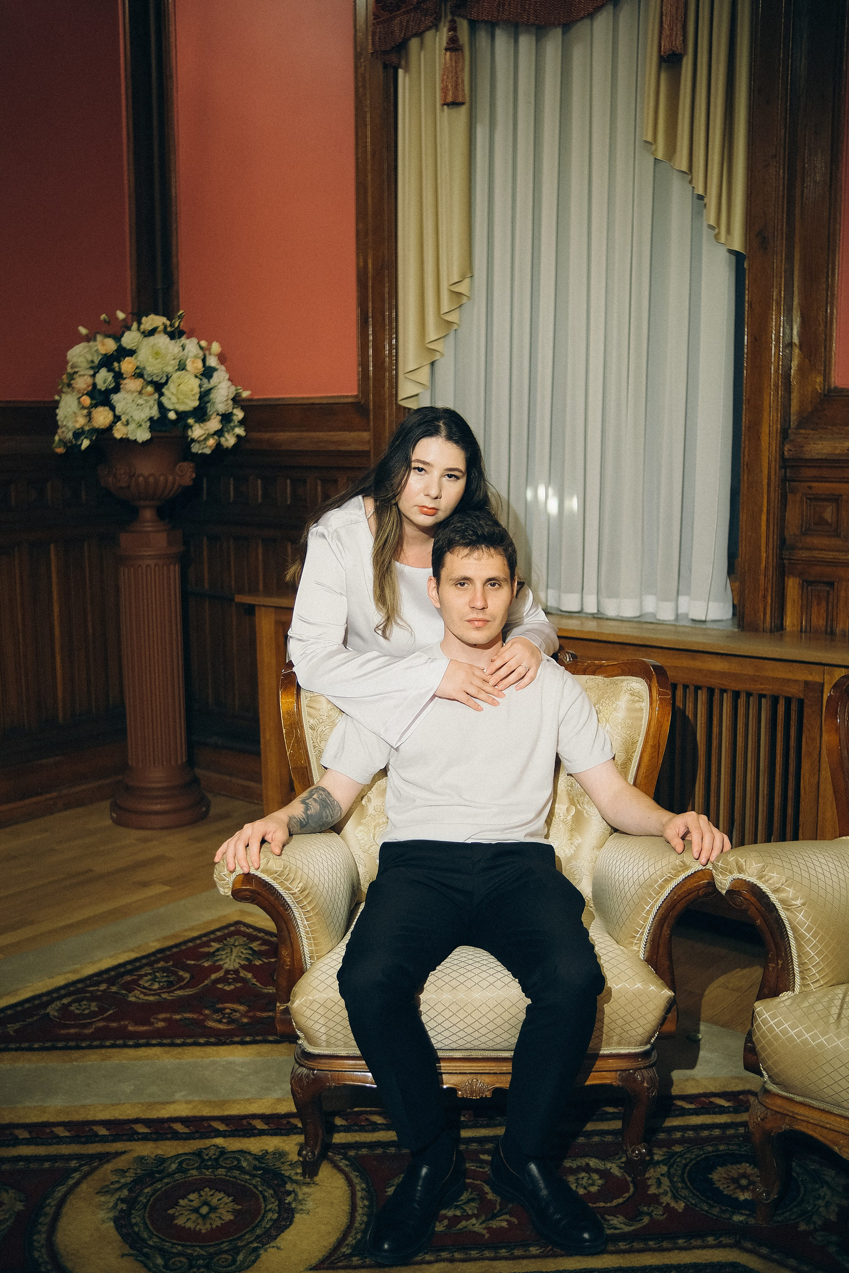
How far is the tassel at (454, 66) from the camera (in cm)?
404.1
